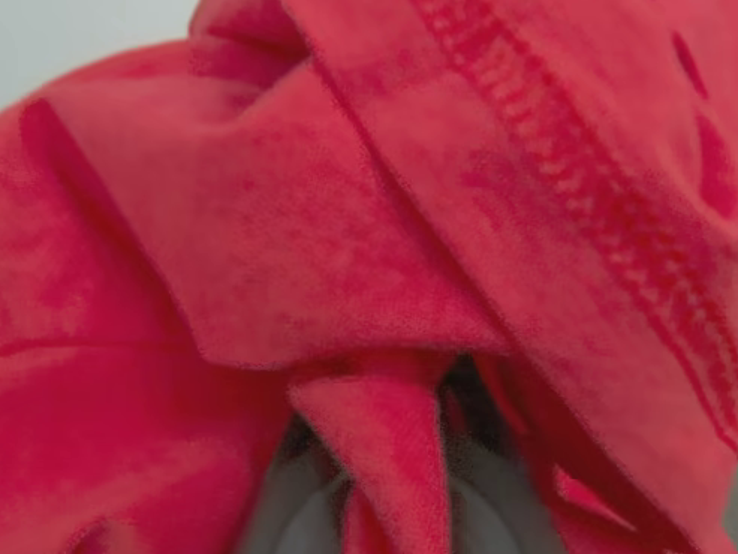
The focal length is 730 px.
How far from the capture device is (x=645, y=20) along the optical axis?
0.078 meters

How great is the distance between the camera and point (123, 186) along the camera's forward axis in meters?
0.088

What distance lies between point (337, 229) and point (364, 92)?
1.5cm

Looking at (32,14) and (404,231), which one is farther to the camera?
(32,14)

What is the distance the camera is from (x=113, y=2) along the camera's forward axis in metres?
0.558

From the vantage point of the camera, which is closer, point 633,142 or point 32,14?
point 633,142

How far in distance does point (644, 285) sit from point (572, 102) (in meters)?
0.021

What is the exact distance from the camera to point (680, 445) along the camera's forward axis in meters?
0.085

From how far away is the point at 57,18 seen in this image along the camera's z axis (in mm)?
553

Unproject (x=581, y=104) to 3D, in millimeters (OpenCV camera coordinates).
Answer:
(21, -17, 73)

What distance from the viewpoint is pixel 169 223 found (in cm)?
8.5

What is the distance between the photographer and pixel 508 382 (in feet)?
0.280

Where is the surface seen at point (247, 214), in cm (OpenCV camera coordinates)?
(-1.3, -0.7, 8.1)

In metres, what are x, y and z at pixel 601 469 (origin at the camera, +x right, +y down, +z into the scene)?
(0.028, 0.023, 0.087)

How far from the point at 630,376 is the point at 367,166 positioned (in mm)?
37

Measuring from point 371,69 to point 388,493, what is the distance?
0.146 feet

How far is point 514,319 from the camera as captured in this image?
0.256ft

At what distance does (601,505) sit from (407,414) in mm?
29

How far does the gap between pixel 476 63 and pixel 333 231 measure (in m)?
0.023

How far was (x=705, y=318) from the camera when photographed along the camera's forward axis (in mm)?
80
